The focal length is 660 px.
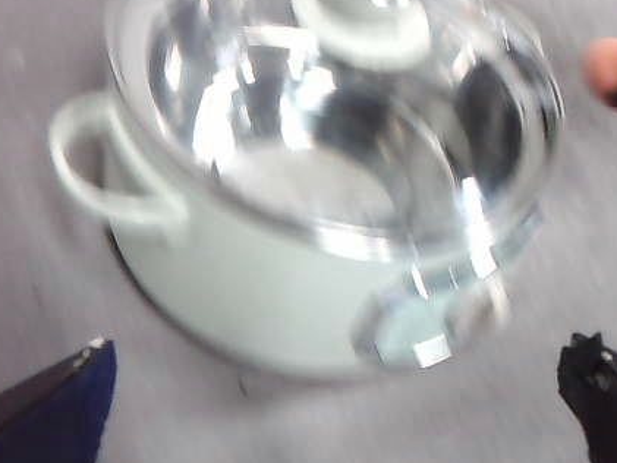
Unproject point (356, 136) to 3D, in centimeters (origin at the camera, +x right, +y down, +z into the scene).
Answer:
(3.4, -6.7, 46.5)

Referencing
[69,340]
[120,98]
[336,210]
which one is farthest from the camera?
[336,210]

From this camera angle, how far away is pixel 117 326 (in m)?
0.38

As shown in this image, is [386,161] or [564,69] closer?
[386,161]

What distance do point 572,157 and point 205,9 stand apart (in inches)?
13.32

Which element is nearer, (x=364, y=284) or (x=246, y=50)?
(x=364, y=284)

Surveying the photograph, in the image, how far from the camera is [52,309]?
1.232ft

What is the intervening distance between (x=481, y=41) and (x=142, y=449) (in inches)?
11.78

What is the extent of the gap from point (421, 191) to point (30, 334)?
0.25 meters

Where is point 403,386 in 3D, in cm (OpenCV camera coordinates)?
(5.7, 9.2, 39.4)

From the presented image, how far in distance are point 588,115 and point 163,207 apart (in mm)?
451

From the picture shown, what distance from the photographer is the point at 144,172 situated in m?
0.29

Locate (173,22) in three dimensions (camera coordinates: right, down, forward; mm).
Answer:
(-71, -110, 353)

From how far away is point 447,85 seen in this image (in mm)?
425

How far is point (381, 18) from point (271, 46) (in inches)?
5.11

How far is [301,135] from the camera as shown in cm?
47.2

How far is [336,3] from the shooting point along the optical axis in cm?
30.5

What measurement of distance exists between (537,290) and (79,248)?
30.2 centimetres

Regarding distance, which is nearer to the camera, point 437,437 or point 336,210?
point 437,437

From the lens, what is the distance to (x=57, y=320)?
37.3 centimetres

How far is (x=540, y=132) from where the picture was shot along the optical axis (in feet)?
1.16

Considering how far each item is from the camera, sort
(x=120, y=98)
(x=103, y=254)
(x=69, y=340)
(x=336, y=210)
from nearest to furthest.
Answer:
(x=120, y=98), (x=69, y=340), (x=103, y=254), (x=336, y=210)

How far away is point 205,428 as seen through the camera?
35.5 cm
